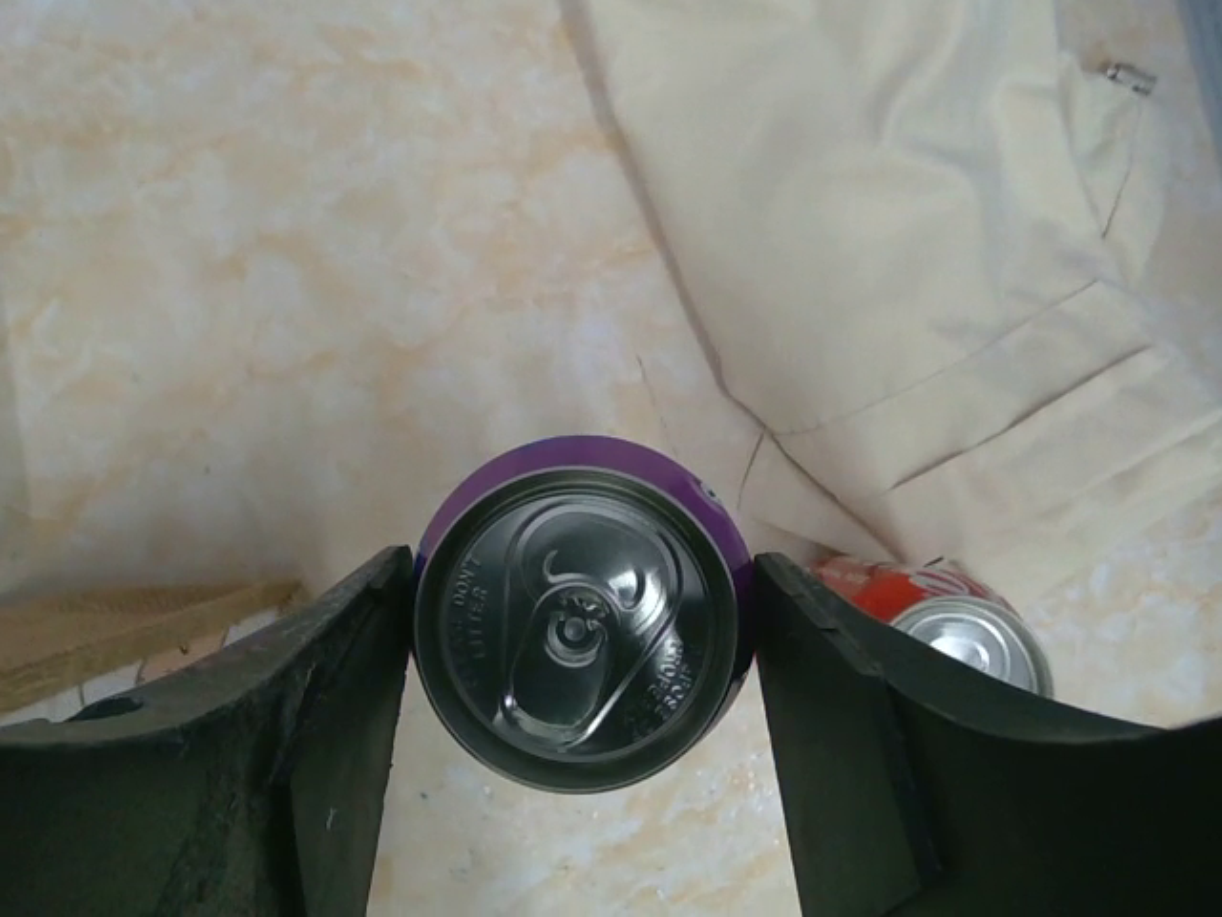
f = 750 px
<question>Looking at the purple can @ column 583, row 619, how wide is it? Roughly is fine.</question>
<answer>It's about 6 cm across.</answer>
